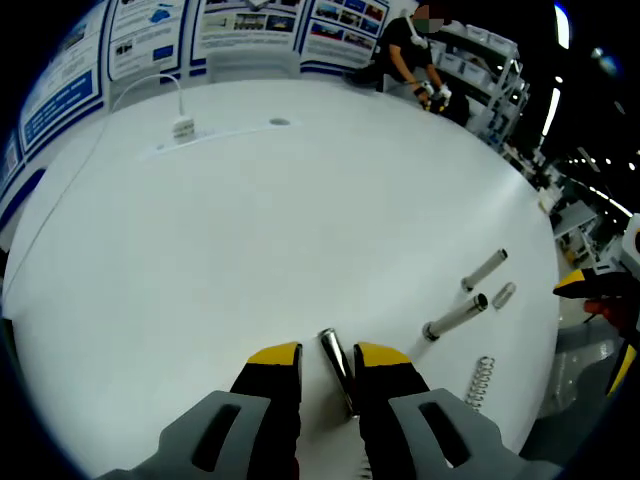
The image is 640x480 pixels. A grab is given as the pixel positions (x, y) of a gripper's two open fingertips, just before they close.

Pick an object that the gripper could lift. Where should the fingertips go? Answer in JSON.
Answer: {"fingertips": [[435, 306], [466, 335]]}

